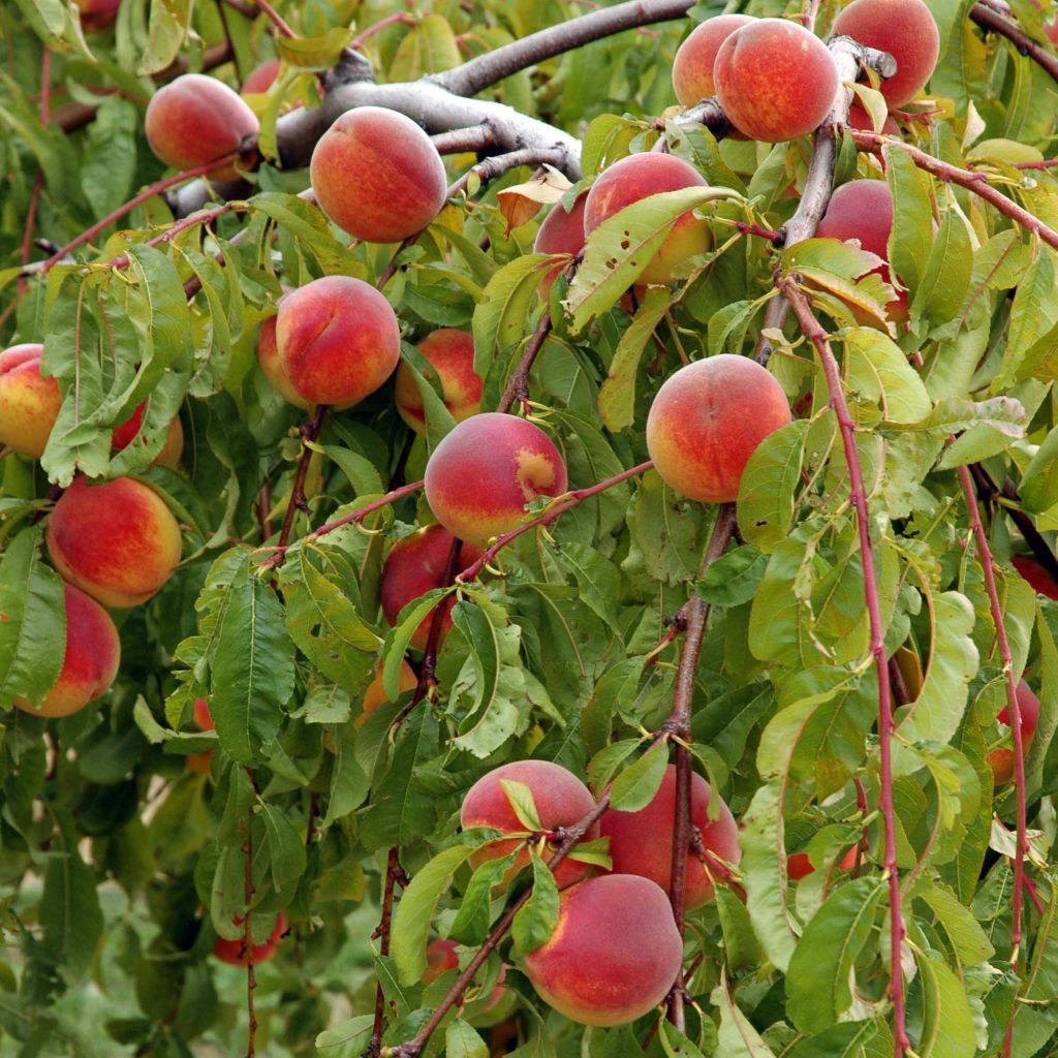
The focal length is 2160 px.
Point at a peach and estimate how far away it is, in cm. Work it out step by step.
Location: (608, 953)
Opposite edges: (561, 1012), (658, 887)
Apparent span = √((658 - 561)² + (1012 - 887)²) = 158 px
True span ≈ 7.3 cm
Distance from the camera = focal length · true span / apparent span = 2160 · 7.3 / 158 = 99.8 cm
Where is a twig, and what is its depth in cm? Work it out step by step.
Location: (549, 517)
Opposite edges: (456, 578), (649, 459)
Apparent span = √((649 - 456)² + (578 - 459)²) = 227 px
True span ≈ 11.5 cm
Distance from the camera = focal length · true span / apparent span = 2160 · 11.5 / 227 = 109.4 cm
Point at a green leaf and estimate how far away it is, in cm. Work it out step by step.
Location: (831, 955)
Opposite edges: (800, 1029), (864, 878)
Apparent span = √((864 - 800)² + (1029 - 878)²) = 164 px
True span ≈ 6.7 cm
Distance from the camera = focal length · true span / apparent span = 2160 · 6.7 / 164 = 88.2 cm
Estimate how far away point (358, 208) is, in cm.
134.7
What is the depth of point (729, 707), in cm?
111.4
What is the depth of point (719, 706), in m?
1.11
